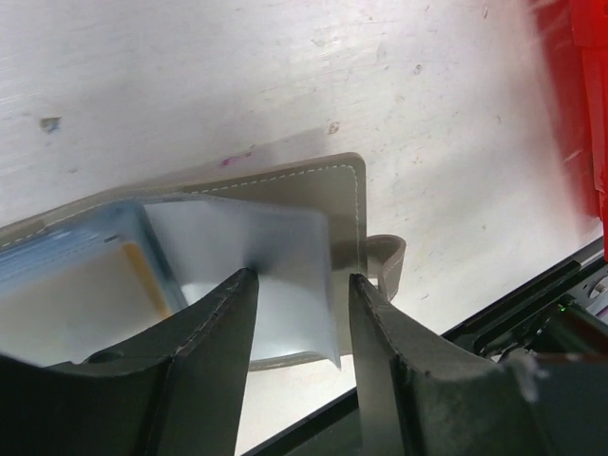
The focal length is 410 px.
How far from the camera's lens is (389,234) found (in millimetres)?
213

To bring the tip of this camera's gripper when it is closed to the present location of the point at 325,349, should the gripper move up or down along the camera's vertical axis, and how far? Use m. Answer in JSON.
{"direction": "down", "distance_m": 0.033}

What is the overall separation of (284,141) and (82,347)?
0.357 ft

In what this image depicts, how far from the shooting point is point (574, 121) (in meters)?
0.246

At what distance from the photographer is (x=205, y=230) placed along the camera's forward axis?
0.141 metres

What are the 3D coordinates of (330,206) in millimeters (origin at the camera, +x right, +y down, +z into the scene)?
(9, -7, 141)

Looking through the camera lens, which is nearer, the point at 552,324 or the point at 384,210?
the point at 384,210

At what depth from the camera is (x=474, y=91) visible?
18.9 centimetres

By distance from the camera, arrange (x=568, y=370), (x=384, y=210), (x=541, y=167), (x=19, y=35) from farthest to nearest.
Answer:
(x=541, y=167) > (x=384, y=210) > (x=19, y=35) > (x=568, y=370)

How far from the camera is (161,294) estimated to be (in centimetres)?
16.1

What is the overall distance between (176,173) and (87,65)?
0.040 meters

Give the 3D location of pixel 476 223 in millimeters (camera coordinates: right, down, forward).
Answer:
(107, -3, 251)

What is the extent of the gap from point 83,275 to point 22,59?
0.229ft

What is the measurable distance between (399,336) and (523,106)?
182mm

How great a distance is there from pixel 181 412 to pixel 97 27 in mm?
97

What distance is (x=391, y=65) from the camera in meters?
0.159

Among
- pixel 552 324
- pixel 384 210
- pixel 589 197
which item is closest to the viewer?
pixel 384 210

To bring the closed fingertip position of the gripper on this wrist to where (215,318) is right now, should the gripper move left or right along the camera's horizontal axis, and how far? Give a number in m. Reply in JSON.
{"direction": "left", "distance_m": 0.020}

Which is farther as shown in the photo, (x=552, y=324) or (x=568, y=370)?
(x=552, y=324)

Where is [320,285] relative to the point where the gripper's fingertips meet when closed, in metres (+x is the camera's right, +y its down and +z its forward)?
(0.007, 0.003, 0.004)

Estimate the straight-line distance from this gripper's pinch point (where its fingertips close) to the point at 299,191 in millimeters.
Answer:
33

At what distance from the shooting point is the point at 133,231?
0.463 ft

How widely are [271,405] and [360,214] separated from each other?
15.1 centimetres

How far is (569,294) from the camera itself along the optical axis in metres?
0.386

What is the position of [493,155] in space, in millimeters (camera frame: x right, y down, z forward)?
(104, -40, 223)

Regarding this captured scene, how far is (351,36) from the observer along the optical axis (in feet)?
0.473

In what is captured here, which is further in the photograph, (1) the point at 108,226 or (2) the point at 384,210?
(2) the point at 384,210
